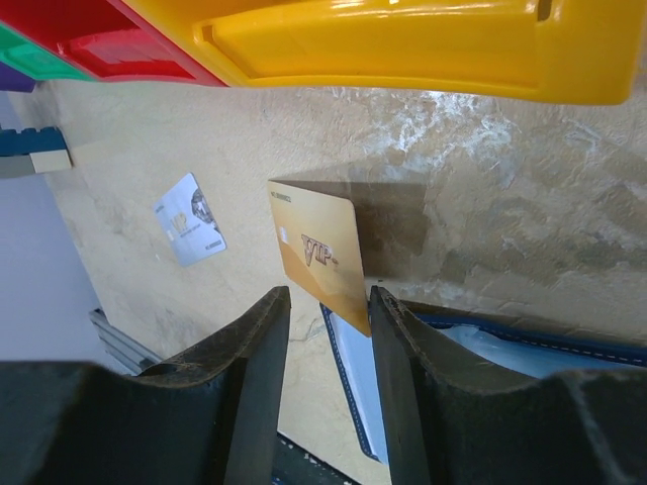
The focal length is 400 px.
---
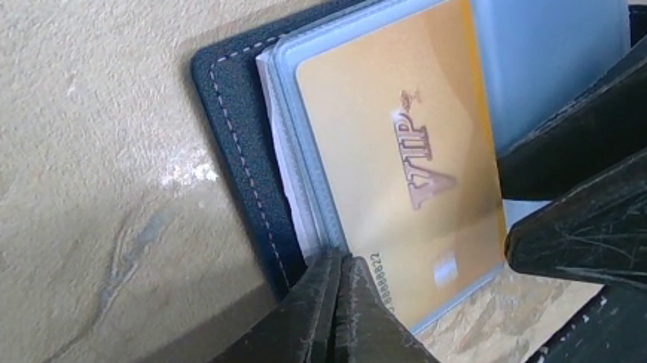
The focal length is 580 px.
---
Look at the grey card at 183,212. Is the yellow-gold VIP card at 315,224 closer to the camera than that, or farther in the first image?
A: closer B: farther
A
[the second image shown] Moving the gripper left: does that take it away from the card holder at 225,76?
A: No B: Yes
A
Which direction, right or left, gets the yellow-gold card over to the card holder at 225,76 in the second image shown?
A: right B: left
B
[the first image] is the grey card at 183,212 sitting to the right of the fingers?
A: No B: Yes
A
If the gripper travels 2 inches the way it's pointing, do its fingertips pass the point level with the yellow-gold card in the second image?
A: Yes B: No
A
